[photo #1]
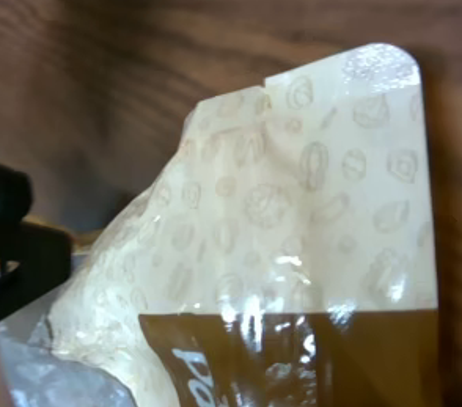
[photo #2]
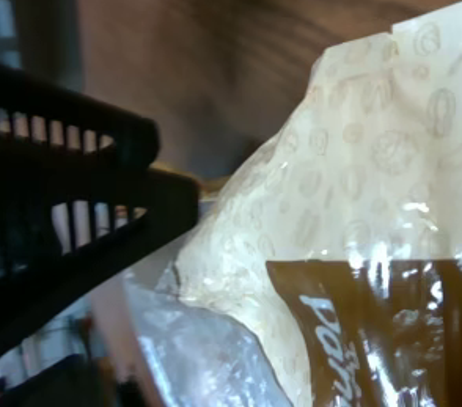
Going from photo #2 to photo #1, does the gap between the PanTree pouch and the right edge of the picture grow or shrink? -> grow
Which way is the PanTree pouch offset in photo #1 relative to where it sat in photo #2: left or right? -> left
